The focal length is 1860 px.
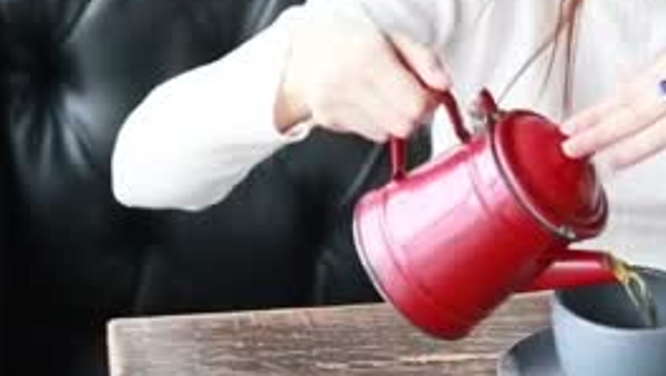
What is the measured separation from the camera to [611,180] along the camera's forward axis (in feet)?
4.88

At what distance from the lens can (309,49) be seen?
1185mm

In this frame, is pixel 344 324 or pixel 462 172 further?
pixel 344 324

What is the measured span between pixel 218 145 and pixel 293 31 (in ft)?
0.43

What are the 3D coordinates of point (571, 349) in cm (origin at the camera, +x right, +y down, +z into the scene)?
(14, 9, 107)

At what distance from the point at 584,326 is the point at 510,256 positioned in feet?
0.23

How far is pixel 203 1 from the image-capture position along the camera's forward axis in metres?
1.68

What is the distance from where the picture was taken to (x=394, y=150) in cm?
107

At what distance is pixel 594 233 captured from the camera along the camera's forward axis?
1.02m

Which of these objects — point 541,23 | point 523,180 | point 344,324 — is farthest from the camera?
point 541,23

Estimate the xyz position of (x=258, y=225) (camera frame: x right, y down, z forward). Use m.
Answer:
(-0.07, 0.03, 1.72)

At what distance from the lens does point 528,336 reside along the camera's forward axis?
3.84 ft

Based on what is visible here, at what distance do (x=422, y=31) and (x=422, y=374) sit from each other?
1.34ft

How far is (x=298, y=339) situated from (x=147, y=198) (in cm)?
30

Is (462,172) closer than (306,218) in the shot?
Yes

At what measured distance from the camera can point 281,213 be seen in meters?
1.73

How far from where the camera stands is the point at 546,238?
1.00 metres

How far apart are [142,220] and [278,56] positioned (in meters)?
0.48

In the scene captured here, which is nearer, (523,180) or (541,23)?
(523,180)

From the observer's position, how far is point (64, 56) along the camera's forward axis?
5.57 ft

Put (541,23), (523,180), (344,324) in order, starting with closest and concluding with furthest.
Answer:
(523,180), (344,324), (541,23)

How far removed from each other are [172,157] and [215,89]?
0.09 meters

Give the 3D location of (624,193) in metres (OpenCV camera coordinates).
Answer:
(0.23, 0.00, 1.49)
